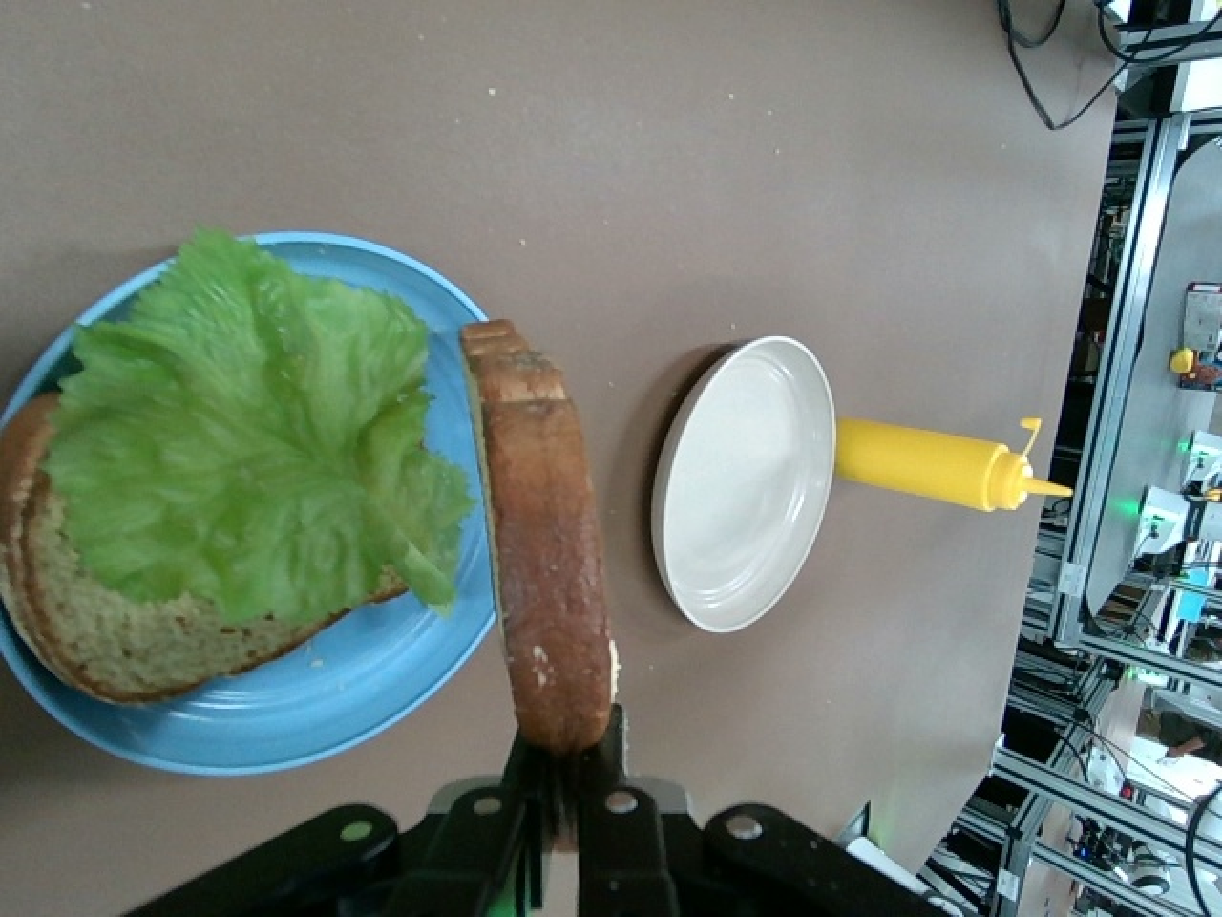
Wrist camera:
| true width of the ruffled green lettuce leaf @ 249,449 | 105 millimetres. |
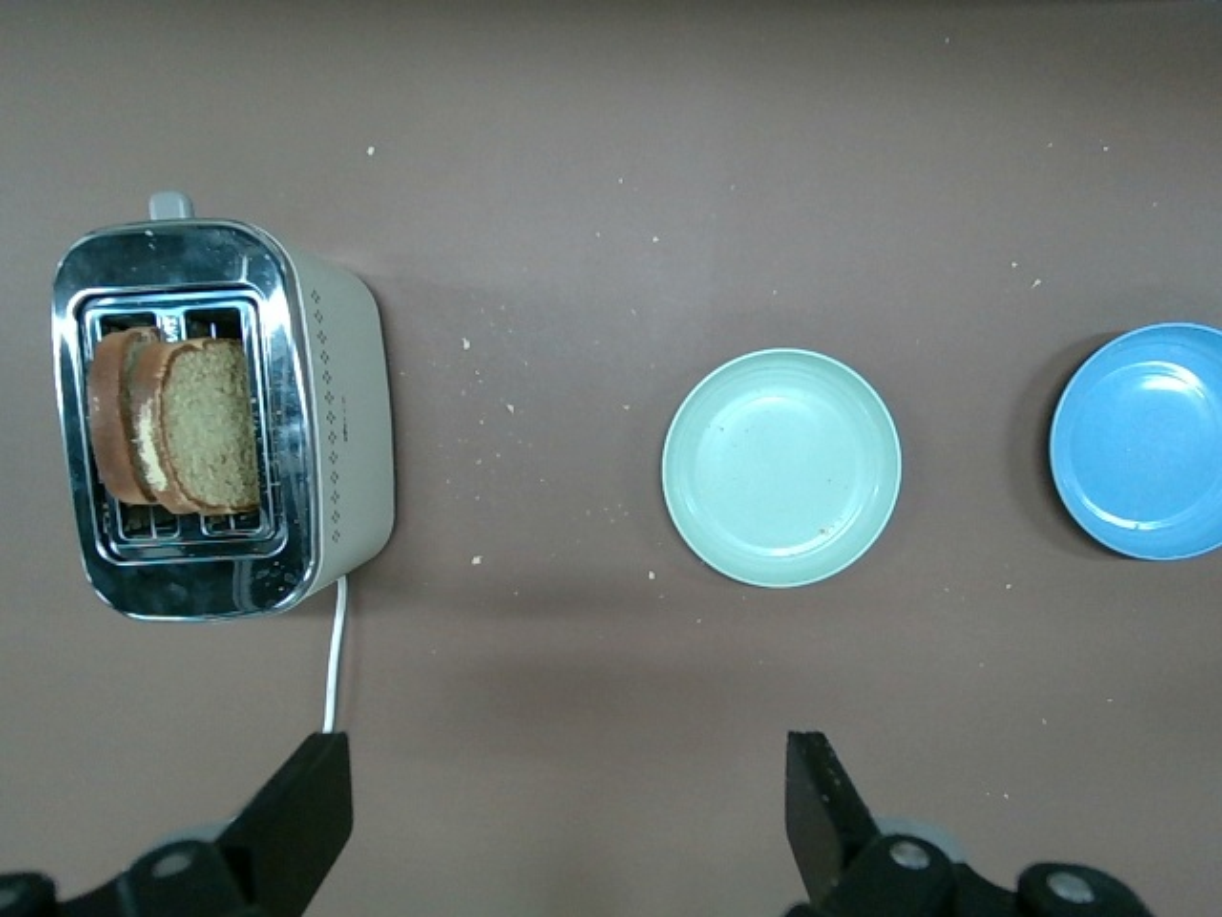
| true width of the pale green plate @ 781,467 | 200 millimetres. |
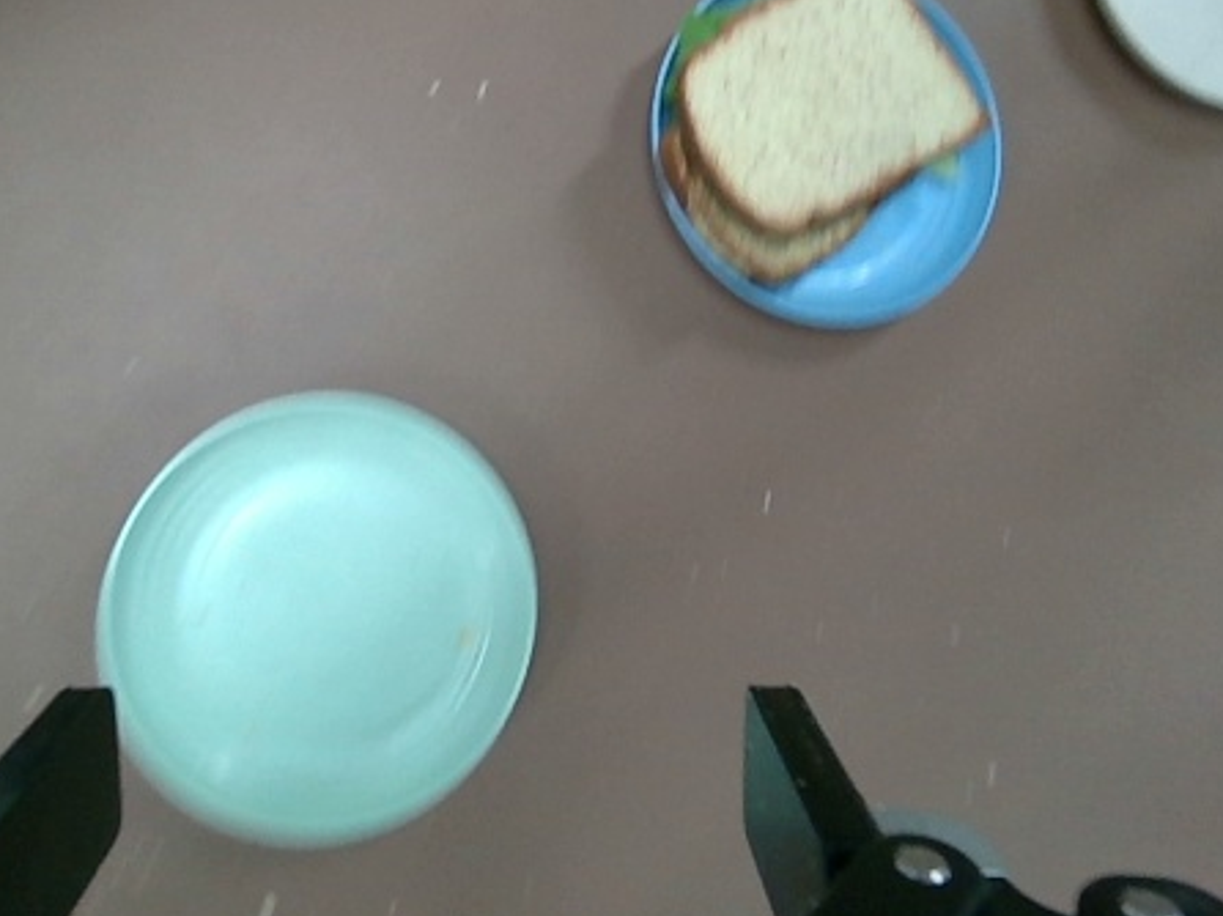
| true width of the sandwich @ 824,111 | 151 millimetres. |
